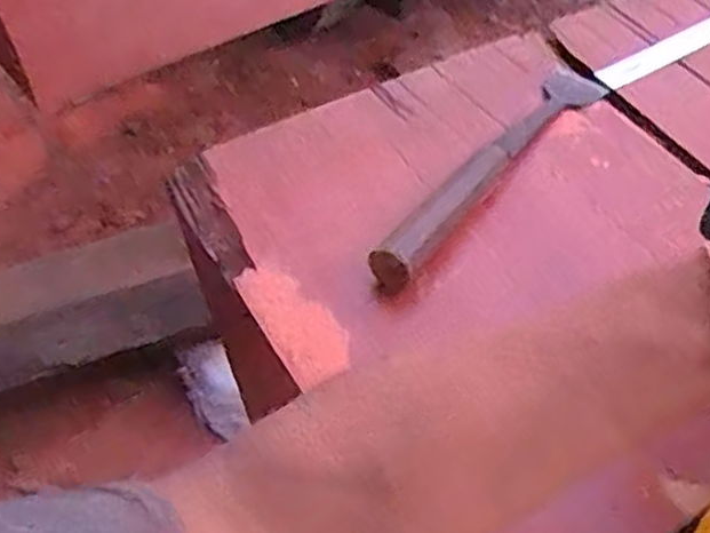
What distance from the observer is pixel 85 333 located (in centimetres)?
148.9

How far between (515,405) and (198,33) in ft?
3.844

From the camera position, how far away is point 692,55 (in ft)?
2.334

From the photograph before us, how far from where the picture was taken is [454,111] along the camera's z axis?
2.230 ft

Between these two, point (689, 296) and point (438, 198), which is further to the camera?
point (438, 198)

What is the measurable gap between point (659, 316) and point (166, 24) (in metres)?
1.183

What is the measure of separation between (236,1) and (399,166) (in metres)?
0.764

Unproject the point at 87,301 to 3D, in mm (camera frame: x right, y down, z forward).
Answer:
(-482, 63, 1502)

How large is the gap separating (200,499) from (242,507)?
0.62 inches

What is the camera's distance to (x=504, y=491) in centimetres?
27.9

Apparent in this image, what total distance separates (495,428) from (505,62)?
1.586ft

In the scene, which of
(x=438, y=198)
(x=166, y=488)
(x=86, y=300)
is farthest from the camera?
(x=86, y=300)

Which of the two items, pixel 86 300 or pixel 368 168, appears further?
pixel 86 300

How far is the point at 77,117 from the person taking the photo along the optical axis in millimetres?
2056

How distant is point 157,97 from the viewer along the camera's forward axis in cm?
213.8

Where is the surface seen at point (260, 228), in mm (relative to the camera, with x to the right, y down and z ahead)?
(-74, -30, 646)

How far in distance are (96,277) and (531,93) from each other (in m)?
1.048

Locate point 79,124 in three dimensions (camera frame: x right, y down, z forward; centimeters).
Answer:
(-68.8, -35.6, 208.3)

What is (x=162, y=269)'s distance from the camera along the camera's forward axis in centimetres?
153.0

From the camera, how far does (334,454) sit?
0.283 m

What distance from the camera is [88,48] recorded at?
1.355 m

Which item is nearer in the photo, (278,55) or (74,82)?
(74,82)

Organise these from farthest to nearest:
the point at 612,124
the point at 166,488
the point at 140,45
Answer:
the point at 140,45, the point at 612,124, the point at 166,488
